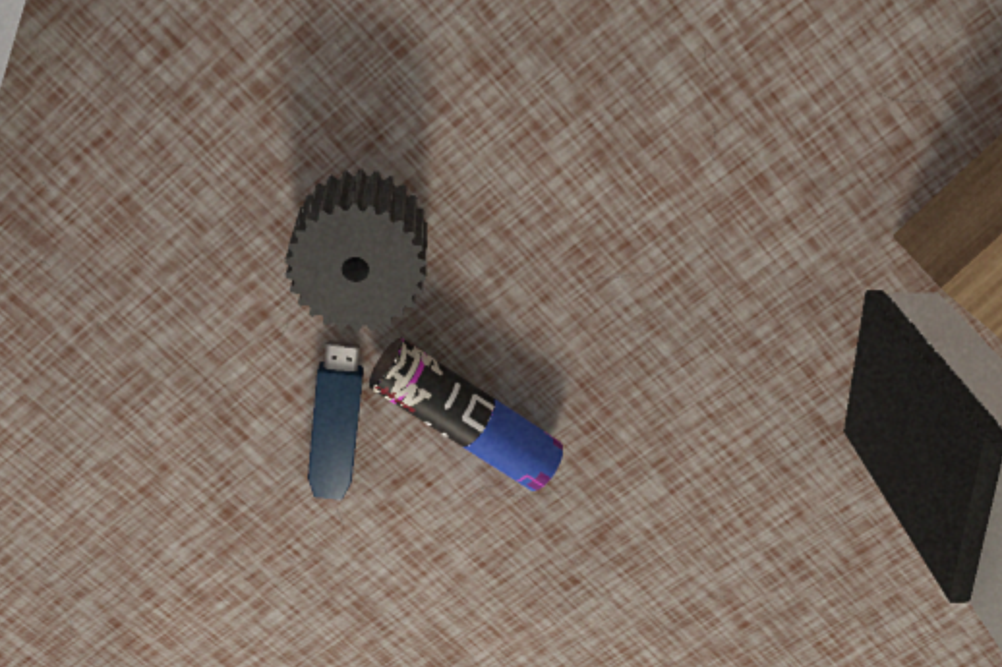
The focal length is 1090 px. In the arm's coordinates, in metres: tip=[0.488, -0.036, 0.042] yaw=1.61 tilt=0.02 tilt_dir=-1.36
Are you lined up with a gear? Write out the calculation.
Gear: at (364, 231)
Spot straight below the gripper: (395, 47)
Gap right in the image ≈ -0.006 m
Gap up in the image ≈ -0.035 m
Image right, in the arm's axes = (cos(yaw), sin(yaw)) = (cos(1.61), sin(1.61)) = (-0.039, 0.999)
Image up, in the arm's axes = (-sin(yaw), cos(yaw)) = (-0.999, -0.039)
Move = gap right × image right + gap up × image up = -0.006 × (-0.039, 0.999) + (-0.035) × (-0.999, -0.039) = (0.035, -0.005) m
Target = tip + move = (0.488, -0.036) + (0.035, -0.005) = (0.523, -0.041) m
Length of the move = √(0.035² + (-0.005)²) = 0.035 m
Lined up (within 0.02 m)? 0.035 ≥ 0.02, so no
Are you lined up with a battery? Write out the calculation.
Battery: at (467, 414)
Spot straight below the gripper: (395, 47)
Gap right in the image ≈ 0.016 m
Gap up in the image ≈ -0.087 m
Image right, in the arm's axes = (cos(yaw), sin(yaw)) = (cos(1.61), sin(1.61)) = (-0.039, 0.999)
Image up, in the arm's axes = (-sin(yaw), cos(yaw)) = (-0.999, -0.039)
Move = gap right × image right + gap up × image up = 0.016 × (-0.039, 0.999) + (-0.087) × (-0.999, -0.039) = (0.086, 0.019) m
Target = tip + move = (0.488, -0.036) + (0.086, 0.019) = (0.574, -0.017) m
Length of the move = √(0.086² + 0.019²) = 0.088 m
Lined up (within 0.02 m)? 0.088 ≥ 0.02, so no
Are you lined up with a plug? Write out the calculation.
Plug: at (335, 420)
Spot straight below the gripper: (395, 47)
Gap right in the image ≈ -0.018 m
Gap up in the image ≈ -0.093 m
Image right, in the arm's axes = (cos(yaw), sin(yaw)) = (cos(1.61), sin(1.61)) = (-0.039, 0.999)
Image up, in the arm's axes = (-sin(yaw), cos(yaw)) = (-0.999, -0.039)
Move = gap right × image right + gap up × image up = -0.018 × (-0.039, 0.999) + (-0.093) × (-0.999, -0.039) = (0.094, -0.014) m
Target = tip + move = (0.488, -0.036) + (0.094, -0.014) = (0.582, -0.050) m
Length of the move = √(0.094² + (-0.014)²) = 0.095 m
Lined up (within 0.02 m)? 0.095 ≥ 0.02, so no
